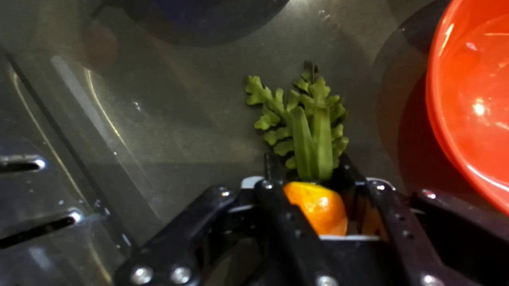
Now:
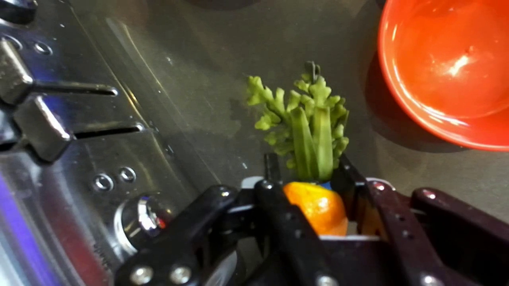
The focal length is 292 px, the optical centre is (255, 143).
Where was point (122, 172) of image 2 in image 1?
out of view
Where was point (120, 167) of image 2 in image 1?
out of view
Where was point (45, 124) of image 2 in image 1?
out of view
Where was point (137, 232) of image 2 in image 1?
out of view
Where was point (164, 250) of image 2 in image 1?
on the gripper
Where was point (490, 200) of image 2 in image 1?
out of view
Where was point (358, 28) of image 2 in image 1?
[383, 67]
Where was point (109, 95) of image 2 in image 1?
[28, 169]
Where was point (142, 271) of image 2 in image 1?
on the gripper
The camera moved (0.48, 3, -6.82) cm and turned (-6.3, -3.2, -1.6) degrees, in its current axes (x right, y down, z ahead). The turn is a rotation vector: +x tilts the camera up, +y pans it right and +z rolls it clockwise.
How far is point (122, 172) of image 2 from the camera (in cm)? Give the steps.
Same point in image 1: out of view, so can't triangulate
Depth by eye ≈ 18.0 cm
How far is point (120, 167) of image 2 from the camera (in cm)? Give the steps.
Same point in image 1: out of view, so can't triangulate
Depth by eye ≈ 18.1 cm
